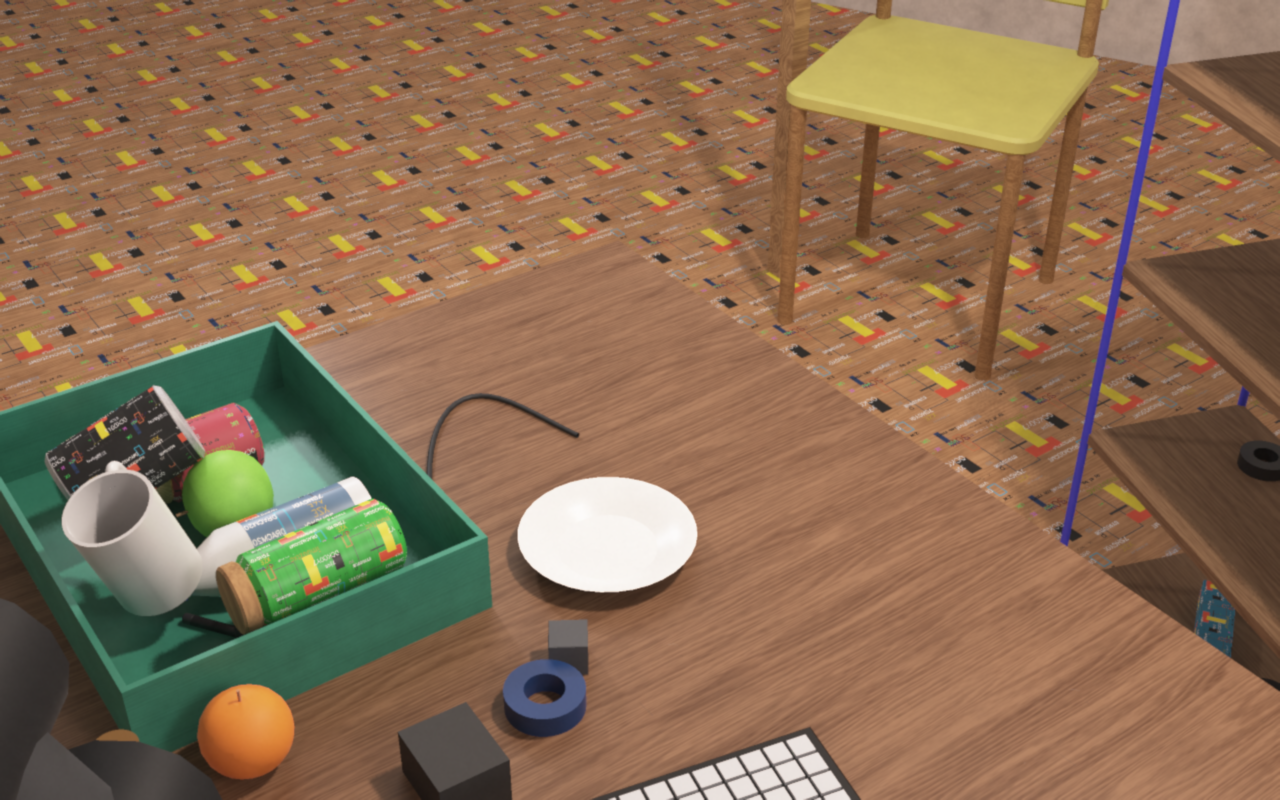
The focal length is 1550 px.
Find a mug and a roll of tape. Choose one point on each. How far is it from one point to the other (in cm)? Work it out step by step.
Mug: pixel (140, 556), depth ~ 116.8 cm
Roll of tape: pixel (549, 713), depth ~ 116.0 cm
Difference across the image ~ 32.9 cm
Depth difference = 116.8 - 116.0 = 0.8 cm
Total distance = sqrt(difference across the image**2 + depth difference**2) = sqrt(32.9**2 + 0.8**2) = 32.9 cm
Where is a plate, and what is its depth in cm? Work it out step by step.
Location: (607, 534)
Edge pixels: (518, 534), (696, 534)
Apparent span = 696 - 518 = 178 px
Physical span ~ 15.3 cm
Distance from the camera = focal length * physical span / apparent span = 1550 * 15.3 / 178 = 133.2 cm
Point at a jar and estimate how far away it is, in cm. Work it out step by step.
Location: (311, 565)
Edge pixels: (223, 602), (399, 527)
Apparent span = sqrt((399 - 223)**2 + (602 - 527)**2) = 191 px
Physical span ~ 14.3 cm
Distance from the camera = focal length * physical span / apparent span = 1550 * 14.3 / 191 = 116.0 cm
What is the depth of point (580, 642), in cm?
120.5
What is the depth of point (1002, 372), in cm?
273.9
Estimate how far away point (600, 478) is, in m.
1.394
